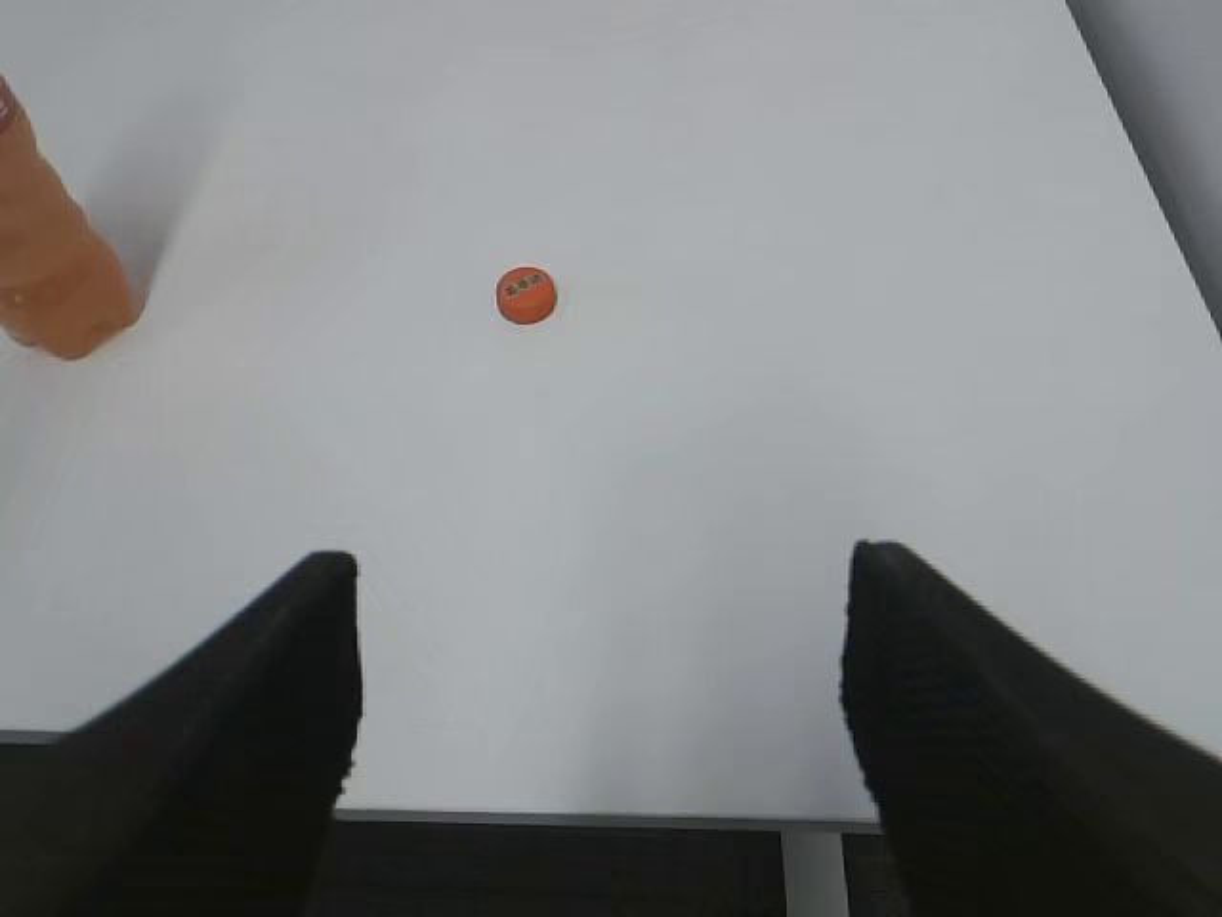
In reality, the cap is 30 millimeters wide.
